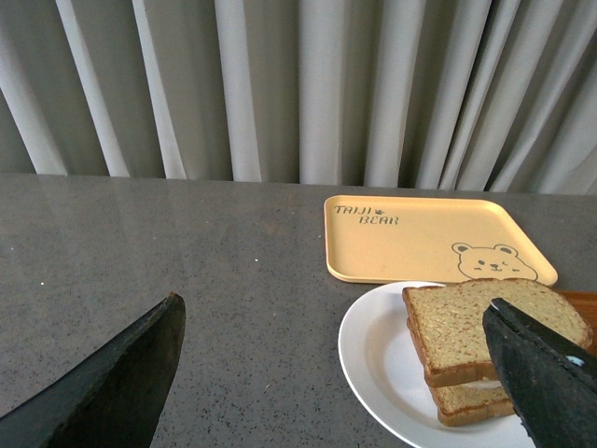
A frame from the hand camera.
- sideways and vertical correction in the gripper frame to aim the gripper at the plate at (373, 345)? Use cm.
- You'd move 6.9 cm right and 22.6 cm down.
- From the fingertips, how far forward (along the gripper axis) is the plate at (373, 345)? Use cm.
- Around 19.4 cm forward.
